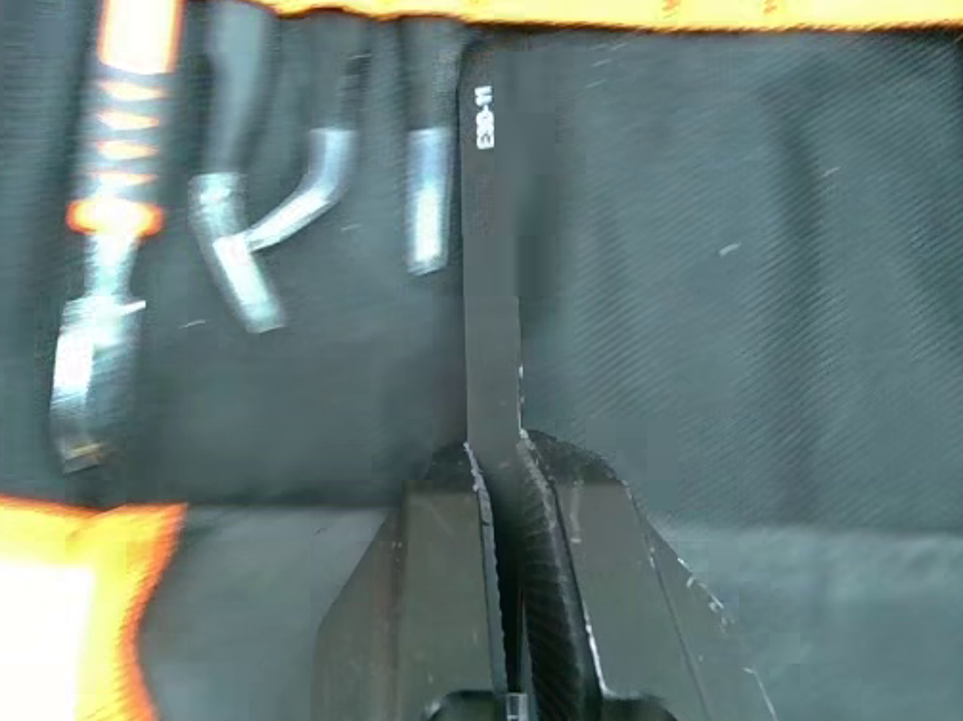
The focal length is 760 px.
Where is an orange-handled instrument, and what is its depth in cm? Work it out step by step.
Pixel: (129, 96)
Endpoints: (70, 212), (159, 225)
Span in pixels = sqrt((159 - 70)^2 + (225 - 212)^2) = 90 px
Physical span: about 1.3 cm
Distance = focal length * physical span / span in pixels = 760 * 1.3 / 90 = 11.0 cm
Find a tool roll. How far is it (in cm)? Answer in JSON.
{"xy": [192, 176], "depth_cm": 11.2}
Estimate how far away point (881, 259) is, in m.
0.114
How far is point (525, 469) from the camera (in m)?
0.085
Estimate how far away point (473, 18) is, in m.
0.119
